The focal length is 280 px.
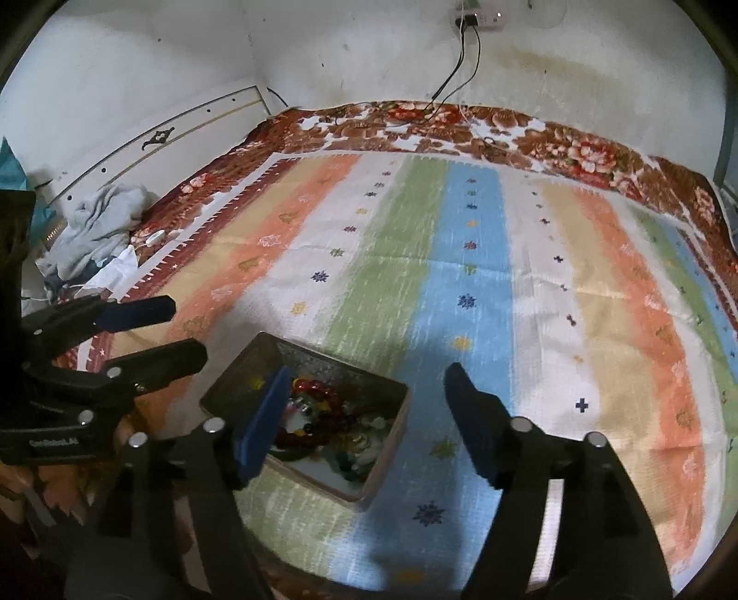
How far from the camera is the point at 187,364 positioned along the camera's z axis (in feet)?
0.364

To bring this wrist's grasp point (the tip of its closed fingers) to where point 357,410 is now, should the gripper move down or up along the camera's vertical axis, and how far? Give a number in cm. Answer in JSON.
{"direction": "down", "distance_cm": 6.2}

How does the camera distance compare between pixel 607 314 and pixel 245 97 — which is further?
pixel 245 97

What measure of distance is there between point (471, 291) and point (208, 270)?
39.8cm

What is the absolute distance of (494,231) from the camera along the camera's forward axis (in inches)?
16.44

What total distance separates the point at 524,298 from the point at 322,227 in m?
0.330

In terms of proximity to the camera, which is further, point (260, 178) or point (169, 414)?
point (260, 178)

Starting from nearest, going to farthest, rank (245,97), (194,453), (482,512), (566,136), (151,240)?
(194,453) < (482,512) < (151,240) < (566,136) < (245,97)

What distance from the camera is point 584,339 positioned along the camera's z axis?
26.5 centimetres

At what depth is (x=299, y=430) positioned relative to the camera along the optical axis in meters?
0.225

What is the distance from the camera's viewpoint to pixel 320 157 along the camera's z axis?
71.1 centimetres

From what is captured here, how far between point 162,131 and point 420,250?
99.6 centimetres

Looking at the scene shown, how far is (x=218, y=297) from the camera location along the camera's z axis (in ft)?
1.183

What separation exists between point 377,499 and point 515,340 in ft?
0.697

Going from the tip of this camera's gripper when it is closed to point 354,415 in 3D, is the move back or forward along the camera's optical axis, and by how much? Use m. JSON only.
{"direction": "forward", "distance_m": 0.104}

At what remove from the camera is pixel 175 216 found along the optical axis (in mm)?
577

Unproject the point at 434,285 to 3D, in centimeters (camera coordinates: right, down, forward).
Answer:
(8.2, -1.7, 35.0)

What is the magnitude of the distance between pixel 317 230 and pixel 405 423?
0.347 m

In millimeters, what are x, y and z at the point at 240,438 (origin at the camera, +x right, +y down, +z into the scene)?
(-38, 41, 70)

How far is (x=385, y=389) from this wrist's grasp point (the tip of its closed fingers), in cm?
8.6

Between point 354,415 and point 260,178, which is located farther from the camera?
point 260,178

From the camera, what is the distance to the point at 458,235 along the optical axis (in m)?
0.418

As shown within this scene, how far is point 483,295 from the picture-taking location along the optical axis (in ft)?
1.077

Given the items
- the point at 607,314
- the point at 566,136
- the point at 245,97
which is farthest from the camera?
the point at 245,97

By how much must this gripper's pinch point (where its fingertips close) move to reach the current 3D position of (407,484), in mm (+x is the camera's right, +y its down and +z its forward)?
(30, 113, 62)

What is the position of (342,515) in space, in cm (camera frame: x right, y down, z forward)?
(-2.1, 17.1, 17.5)

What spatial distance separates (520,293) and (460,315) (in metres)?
0.091
